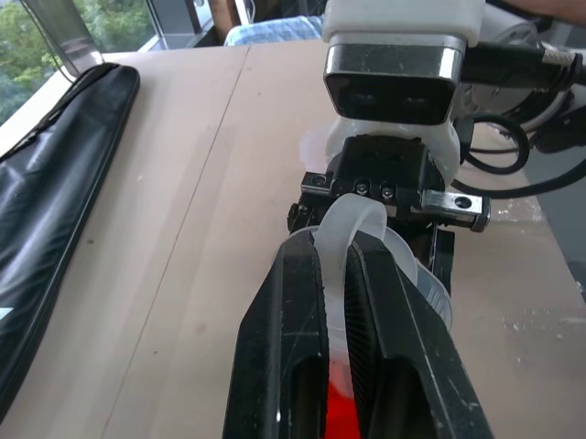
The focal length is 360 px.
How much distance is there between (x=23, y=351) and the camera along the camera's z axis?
25.0 cm

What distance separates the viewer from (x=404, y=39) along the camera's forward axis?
10.9 centimetres

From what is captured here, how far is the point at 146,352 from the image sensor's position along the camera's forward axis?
0.868 feet

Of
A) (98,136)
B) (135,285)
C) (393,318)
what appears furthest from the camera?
(98,136)

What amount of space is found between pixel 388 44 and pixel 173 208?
0.295 metres

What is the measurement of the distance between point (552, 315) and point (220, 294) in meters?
0.259

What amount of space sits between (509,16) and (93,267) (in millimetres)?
358

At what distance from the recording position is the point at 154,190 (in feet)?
1.250

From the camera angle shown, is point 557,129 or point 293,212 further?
point 557,129

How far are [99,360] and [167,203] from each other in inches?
6.35

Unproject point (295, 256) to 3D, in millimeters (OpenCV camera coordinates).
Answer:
(1, 7, 78)

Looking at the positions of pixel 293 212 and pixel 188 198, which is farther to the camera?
pixel 188 198

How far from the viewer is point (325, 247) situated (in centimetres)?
8.8

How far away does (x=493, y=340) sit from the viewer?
0.258 m

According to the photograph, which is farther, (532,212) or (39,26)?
(39,26)

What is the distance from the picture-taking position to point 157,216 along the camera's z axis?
355mm

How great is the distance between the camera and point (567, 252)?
302mm

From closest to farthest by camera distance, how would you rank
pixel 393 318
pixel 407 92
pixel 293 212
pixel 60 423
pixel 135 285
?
pixel 393 318
pixel 407 92
pixel 293 212
pixel 60 423
pixel 135 285

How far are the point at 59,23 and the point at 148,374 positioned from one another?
0.564 meters

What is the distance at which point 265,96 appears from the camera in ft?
1.635

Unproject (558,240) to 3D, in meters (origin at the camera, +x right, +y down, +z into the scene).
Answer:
(0.233, 0.015, 0.309)

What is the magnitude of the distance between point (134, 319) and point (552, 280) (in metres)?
0.338

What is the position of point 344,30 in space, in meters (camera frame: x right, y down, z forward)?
(0.017, -0.062, 0.114)
